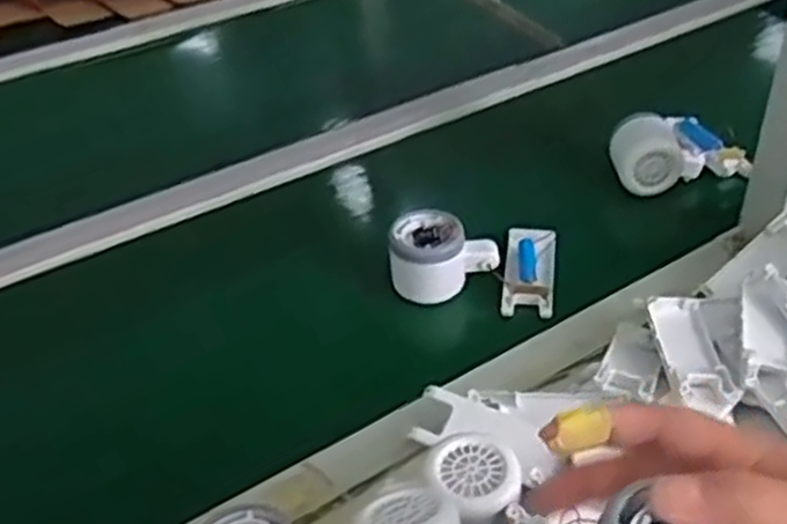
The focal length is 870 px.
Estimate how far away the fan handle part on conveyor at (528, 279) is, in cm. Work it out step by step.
Endpoints: (516, 227), (511, 317)
Actual size ≈ 7.5 cm
Apparent size = √((516 - 511)² + (317 - 227)²) = 90 px
Distance from the camera = focal length · actual size / apparent size = 870 · 7.5 / 90 = 72.5 cm
